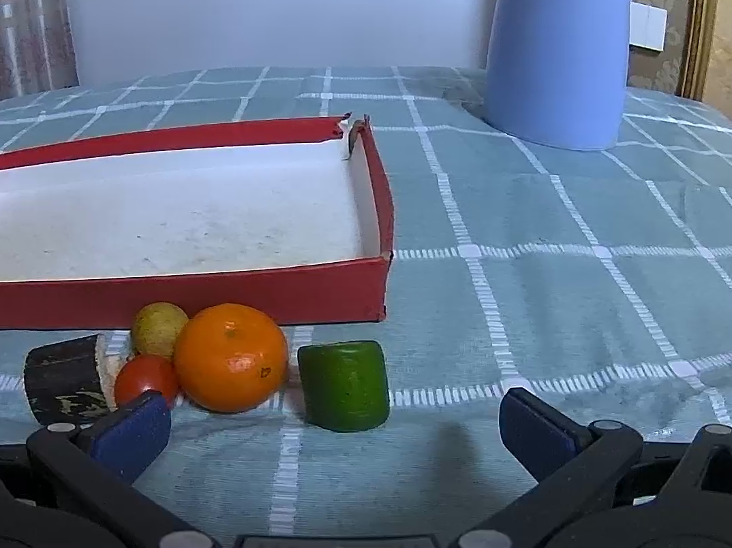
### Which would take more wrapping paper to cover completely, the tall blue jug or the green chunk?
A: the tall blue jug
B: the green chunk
A

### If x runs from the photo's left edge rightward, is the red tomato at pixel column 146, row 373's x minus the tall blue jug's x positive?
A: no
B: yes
A

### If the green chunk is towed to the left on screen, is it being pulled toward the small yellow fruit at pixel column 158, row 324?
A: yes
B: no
A

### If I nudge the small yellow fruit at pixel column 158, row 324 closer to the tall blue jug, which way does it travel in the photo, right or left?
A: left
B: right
B

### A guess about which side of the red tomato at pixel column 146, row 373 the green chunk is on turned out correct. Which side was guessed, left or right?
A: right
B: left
A

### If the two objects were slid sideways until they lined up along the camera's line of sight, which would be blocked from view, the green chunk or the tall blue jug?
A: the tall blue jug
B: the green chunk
A

